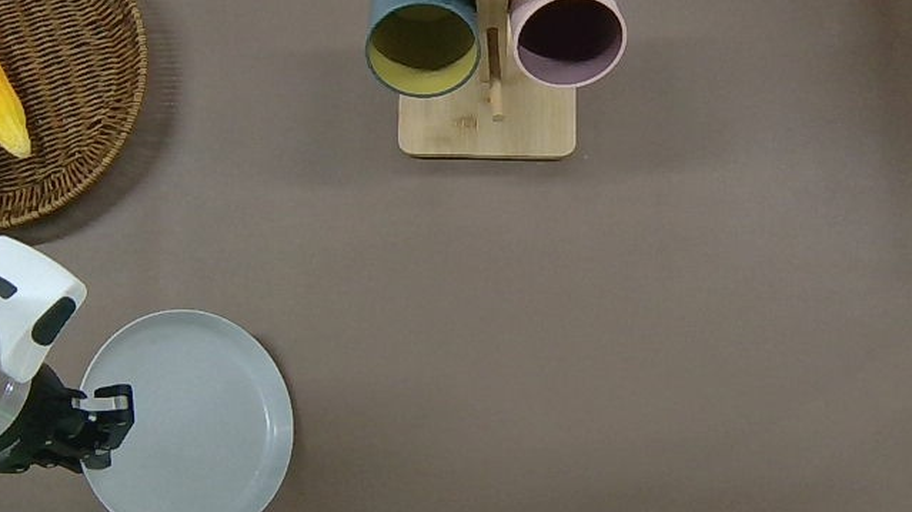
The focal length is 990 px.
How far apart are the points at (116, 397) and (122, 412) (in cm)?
1.2
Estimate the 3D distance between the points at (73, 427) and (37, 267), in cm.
12.9
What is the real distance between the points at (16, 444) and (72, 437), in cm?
7.3
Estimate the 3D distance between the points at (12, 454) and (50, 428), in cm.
2.6
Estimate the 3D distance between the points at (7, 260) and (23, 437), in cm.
10.7
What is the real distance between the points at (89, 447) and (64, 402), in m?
0.074
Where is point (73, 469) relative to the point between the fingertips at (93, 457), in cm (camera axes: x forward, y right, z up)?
-1.7, -0.7, -0.6
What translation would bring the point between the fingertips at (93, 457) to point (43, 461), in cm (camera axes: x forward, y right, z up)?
-5.3, -1.2, 0.8
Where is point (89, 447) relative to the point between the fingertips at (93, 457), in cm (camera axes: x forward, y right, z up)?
-5.5, 2.1, 1.8
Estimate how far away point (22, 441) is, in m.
0.595
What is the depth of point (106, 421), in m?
0.666
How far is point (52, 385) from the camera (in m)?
0.616
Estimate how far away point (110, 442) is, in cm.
69.4
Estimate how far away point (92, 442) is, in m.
0.696
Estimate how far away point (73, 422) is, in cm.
64.8
